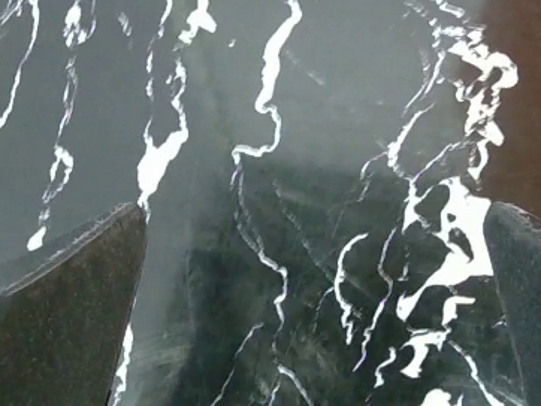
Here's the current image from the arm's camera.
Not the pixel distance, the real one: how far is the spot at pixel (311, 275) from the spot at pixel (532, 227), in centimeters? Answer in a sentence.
The actual distance between the spot at pixel (311, 275) and the spot at pixel (532, 227) is close to 10.4 centimeters.
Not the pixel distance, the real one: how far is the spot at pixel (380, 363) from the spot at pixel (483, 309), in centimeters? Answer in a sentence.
The actual distance between the spot at pixel (380, 363) and the spot at pixel (483, 309) is close to 4.2 centimeters.
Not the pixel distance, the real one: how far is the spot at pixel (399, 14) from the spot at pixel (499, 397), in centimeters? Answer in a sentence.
The actual distance between the spot at pixel (399, 14) and the spot at pixel (499, 397) is close to 16.4 centimeters.
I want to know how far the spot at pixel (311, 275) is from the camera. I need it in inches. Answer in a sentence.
The spot at pixel (311, 275) has a depth from the camera of 8.5 inches.
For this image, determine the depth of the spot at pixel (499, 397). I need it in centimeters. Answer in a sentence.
The z-distance from the camera to the spot at pixel (499, 397) is 19.7 centimeters.
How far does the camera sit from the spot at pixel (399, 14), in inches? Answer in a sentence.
The z-distance from the camera to the spot at pixel (399, 14) is 10.1 inches.
